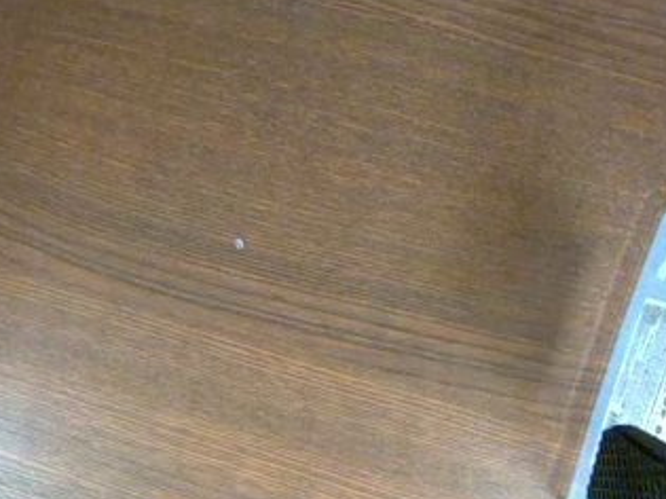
Find the depth of point (223,104). Reply in plain English. The z-distance from the camera to point (223,104) is 34.8 centimetres.
What distance is point (231,273) from the camera at? Reply in plain English. In camera coordinates, point (231,273) has a depth of 35.1 centimetres.
distance from camera to point (153,352)? Reply in plain English. In camera coordinates, point (153,352) has a depth of 35.4 centimetres.
depth from camera for point (538,115)
Reply in plain English. Measured from the camera, point (538,115) is 34.5 centimetres away.
How far do you reckon point (246,77) is from point (455,294)? Reply in plain English. The estimated distance from point (455,294) to point (246,77) is 15.3 centimetres.
